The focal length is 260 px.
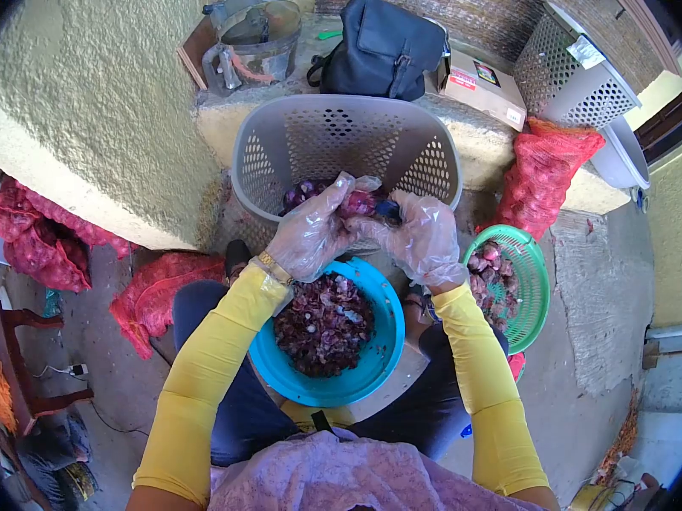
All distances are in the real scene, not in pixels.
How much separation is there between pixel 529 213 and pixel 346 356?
73.9cm

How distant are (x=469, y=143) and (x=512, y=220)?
305 millimetres

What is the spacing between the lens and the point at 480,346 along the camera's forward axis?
11.29 inches

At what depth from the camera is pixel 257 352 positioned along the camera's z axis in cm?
60.2

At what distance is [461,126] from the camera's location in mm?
605

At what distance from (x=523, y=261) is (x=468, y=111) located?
0.455m

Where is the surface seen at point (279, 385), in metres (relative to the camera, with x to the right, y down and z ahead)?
(-0.152, 0.324, 0.586)

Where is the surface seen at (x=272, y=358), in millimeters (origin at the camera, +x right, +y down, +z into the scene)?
(-180, 273, 643)

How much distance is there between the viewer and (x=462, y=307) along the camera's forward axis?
11.74 inches

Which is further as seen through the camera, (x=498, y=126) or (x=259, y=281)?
(x=498, y=126)

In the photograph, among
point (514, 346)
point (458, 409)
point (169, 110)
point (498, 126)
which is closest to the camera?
point (458, 409)

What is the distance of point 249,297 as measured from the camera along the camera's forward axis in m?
0.282

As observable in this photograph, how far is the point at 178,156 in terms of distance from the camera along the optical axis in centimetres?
51.9

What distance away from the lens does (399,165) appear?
71.1cm

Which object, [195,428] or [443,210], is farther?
[443,210]

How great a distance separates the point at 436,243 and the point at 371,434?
34.0 cm

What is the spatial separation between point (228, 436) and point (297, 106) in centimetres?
64.9

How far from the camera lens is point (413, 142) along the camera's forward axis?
1.993 ft

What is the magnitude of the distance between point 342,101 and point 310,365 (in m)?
0.694

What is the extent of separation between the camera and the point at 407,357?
0.816 meters

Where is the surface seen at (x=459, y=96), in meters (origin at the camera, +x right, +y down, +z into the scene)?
(0.316, -0.423, 0.555)

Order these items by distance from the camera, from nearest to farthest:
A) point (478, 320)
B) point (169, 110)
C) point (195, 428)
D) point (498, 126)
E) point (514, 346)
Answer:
point (195, 428), point (478, 320), point (169, 110), point (514, 346), point (498, 126)
